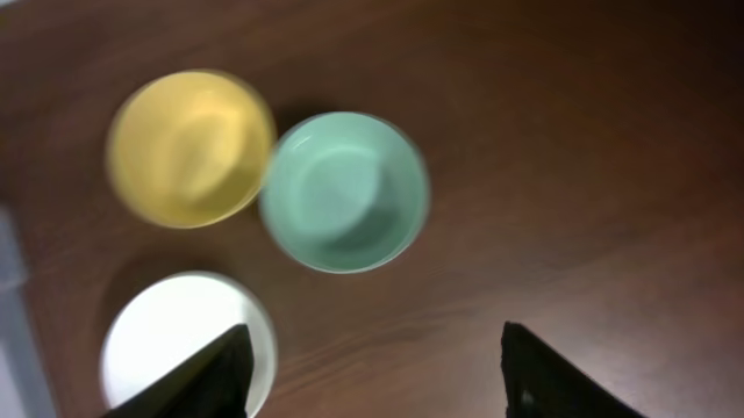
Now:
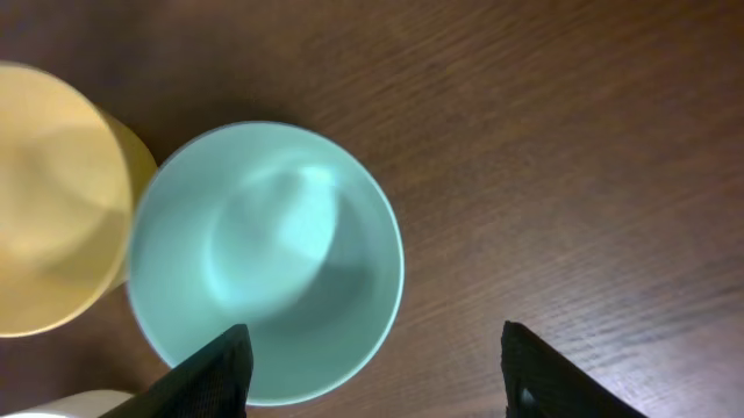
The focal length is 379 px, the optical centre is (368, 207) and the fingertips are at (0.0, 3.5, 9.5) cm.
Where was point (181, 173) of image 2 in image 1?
[300, 137]
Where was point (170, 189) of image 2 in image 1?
[292, 147]
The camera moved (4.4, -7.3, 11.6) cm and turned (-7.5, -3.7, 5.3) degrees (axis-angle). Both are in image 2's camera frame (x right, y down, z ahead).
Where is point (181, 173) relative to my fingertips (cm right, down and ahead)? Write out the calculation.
Same point in image 1: (300, 137)
Lens distortion: small
Without the rotation = (300, 137) rotated by (7.5, 3.7, -5.3) degrees = (315, 91)
Disparity in x = 315 - 181 = 134 px
Pixels from centre = 315 - 368 = -53 px
Depth = (focal length · move right - pixels from centre · move ahead) / disparity = (379 · 4.4 - (-53) · 11.6) / 134 = (1667.6 - (-614.8)) / 134 = 2282.4 / 134 = 17.0 cm
Right of the camera = (x - centre x) · depth / focal length = (181 - 368) · 17.0 / 379 = -8.4 cm
Down from the camera = (y - centre y) · depth / focal length = (173 - 207) · 17.0 / 379 = -1.5 cm
Offset = (right, down, depth) - fingertips = (-8.4, -1.5, 17.0) - (0.0, 3.5, 9.5) = (-8.4, -5.0, 7.5) cm
Between the fingers? no
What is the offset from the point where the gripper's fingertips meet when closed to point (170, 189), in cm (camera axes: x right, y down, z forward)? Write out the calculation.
Same point in image 1: (292, 147)
Lens distortion: small
Without the rotation = (292, 147) rotated by (7.5, 3.7, -5.3) degrees = (308, 102)
Disparity in x = 308 - 170 = 138 px
Pixels from centre = 308 - 368 = -60 px
Depth = (focal length · move right - pixels from centre · move ahead) / disparity = (379 · 4.4 - (-60) · 11.6) / 138 = (1667.6 - (-696)) / 138 = 2363.6 / 138 = 17.1 cm
Right of the camera = (x - centre x) · depth / focal length = (170 - 368) · 17.1 / 379 = -8.9 cm
Down from the camera = (y - centre y) · depth / focal length = (189 - 207) · 17.1 / 379 = -0.8 cm
Offset = (right, down, depth) - fingertips = (-8.9, -0.8, 17.1) - (0.0, 3.5, 9.5) = (-8.9, -4.3, 7.6) cm
Between the fingers? no
